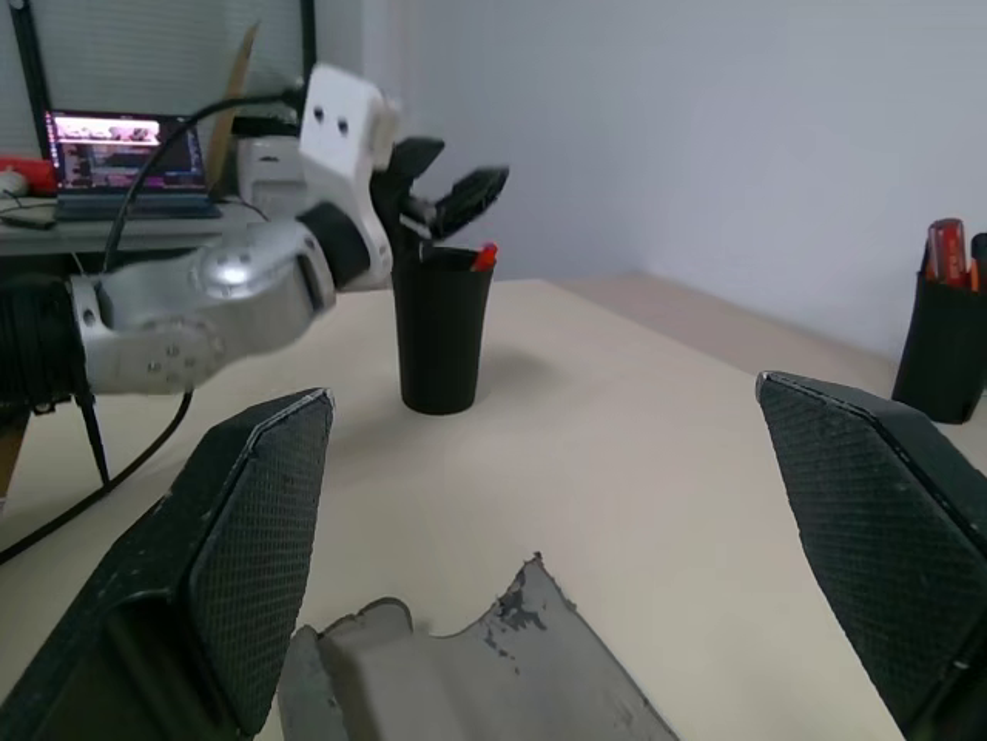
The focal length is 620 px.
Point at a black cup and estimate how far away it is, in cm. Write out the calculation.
Pixel: (451, 348)
Endpoints: (396, 325), (481, 337)
Size in pixels = √((481 - 396)² + (337 - 325)²) = 86 px
Actual size ≈ 6.7 cm
Distance = focal length · actual size / size in pixels = 620 · 6.7 / 86 = 48.3 cm
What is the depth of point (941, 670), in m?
0.061
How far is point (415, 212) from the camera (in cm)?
39.9
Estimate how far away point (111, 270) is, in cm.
31.4
